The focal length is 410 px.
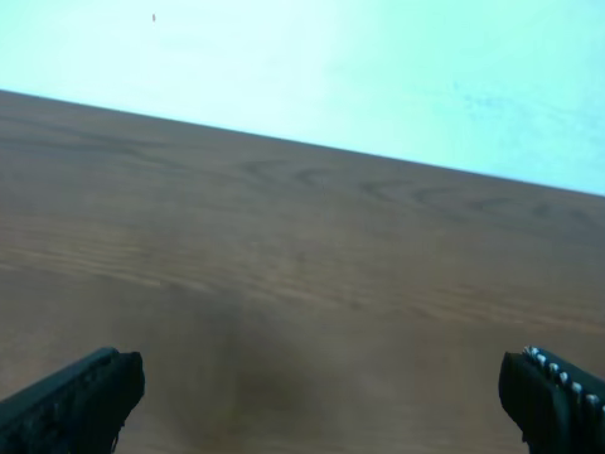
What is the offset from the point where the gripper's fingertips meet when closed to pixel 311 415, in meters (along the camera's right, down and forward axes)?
(0.006, 0.155, 0.313)

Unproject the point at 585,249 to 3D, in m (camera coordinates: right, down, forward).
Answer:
(0.489, 0.038, 0.677)

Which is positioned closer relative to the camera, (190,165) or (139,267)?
(139,267)

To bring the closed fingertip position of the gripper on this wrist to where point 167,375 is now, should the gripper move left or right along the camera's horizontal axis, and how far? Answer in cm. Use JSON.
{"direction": "left", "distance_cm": 13.8}

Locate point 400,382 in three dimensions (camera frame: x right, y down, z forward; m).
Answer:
(0.109, 0.173, 0.447)

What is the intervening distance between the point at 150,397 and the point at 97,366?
356mm

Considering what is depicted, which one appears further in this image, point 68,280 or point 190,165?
point 190,165

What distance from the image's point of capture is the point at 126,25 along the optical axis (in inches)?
24.43

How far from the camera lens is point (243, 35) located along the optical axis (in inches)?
24.63

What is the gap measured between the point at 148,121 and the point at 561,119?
0.72 meters

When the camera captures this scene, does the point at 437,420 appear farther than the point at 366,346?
No

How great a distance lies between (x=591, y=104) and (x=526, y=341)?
1.478ft

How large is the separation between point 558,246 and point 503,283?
0.17 m

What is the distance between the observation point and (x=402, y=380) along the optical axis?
0.45 metres

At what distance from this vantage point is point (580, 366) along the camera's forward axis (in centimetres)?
50.3

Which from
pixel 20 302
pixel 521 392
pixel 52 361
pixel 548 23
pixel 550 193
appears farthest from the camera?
pixel 550 193

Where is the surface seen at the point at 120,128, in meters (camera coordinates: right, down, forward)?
(-0.296, -0.161, 0.682)

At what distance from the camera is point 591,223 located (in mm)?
733

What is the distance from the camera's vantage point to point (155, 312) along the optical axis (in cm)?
46.0

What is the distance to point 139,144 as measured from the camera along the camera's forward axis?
2.170 ft

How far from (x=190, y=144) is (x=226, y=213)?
0.17m

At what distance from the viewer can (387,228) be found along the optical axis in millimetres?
624

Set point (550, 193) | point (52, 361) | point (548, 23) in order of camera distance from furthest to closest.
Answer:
point (550, 193) > point (548, 23) > point (52, 361)

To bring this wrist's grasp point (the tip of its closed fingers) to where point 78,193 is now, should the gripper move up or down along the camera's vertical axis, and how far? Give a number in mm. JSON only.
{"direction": "up", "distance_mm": 79}

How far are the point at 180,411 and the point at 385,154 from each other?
0.55 m

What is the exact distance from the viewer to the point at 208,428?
385 millimetres

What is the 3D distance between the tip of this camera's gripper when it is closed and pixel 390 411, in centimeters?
37.4
